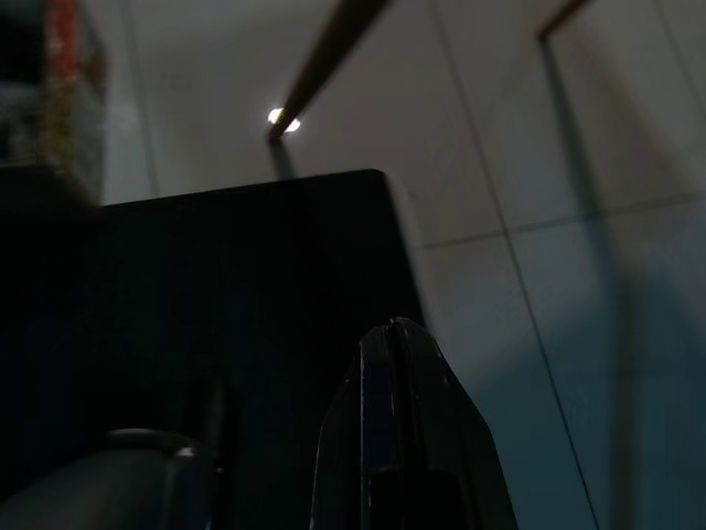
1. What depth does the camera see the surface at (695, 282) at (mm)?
Roughly 886 mm.
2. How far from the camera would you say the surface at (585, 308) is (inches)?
Somewhere near 32.4 in.
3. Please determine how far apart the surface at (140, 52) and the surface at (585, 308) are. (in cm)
They're about 91.8 cm apart.
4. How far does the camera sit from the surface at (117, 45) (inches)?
28.6 in, roughly.
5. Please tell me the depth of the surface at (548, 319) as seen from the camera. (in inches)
Estimated at 31.5 in.
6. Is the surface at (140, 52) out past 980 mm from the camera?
No.
